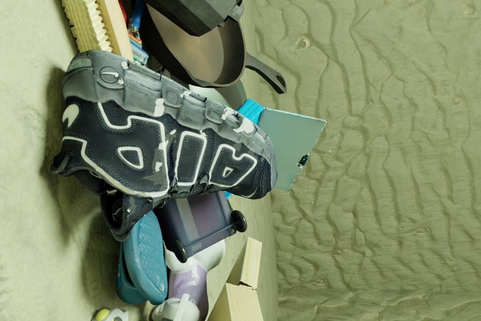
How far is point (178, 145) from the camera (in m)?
0.352
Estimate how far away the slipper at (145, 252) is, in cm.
48.3
